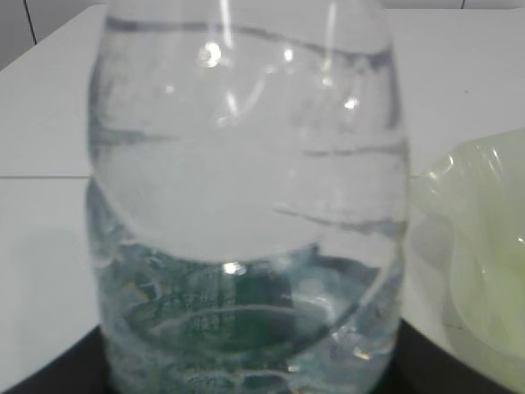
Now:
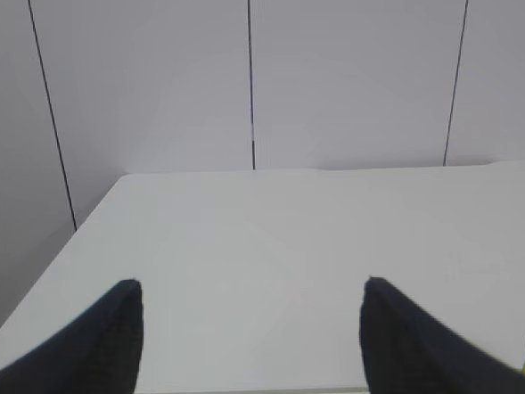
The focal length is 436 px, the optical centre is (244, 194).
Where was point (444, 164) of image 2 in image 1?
[462, 8]
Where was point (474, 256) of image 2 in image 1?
[497, 76]
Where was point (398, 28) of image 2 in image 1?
out of view
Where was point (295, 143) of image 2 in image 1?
out of view
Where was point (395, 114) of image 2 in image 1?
out of view
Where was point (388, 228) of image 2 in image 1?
[399, 53]
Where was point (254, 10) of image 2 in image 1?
out of view
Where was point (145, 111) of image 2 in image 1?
out of view
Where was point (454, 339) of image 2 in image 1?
on the gripper
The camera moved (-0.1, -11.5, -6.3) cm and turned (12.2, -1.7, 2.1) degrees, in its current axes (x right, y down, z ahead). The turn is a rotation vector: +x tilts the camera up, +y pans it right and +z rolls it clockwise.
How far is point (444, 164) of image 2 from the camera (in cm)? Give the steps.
Same point in image 1: (462, 8)
Lens distortion: small
With the camera's turn undone = (462, 8) rotated by (-12.2, 1.7, -2.1) degrees = (458, 101)
Disparity in y = 101 − 164 = -63 px
Pixels from centre = 101 − 194 = -93 px
Depth = (focal length × move down − pixels from centre × move ahead) / disparity = (436 × (-11.5) − (-93) × (-6.3)) / (-63) = (-5014 − 585.9) / (-63) = -5599.9 / (-63) = 88.9 cm
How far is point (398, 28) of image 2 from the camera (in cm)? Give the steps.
Same point in image 1: out of view, so can't triangulate
Depth ≈ 80.0 cm
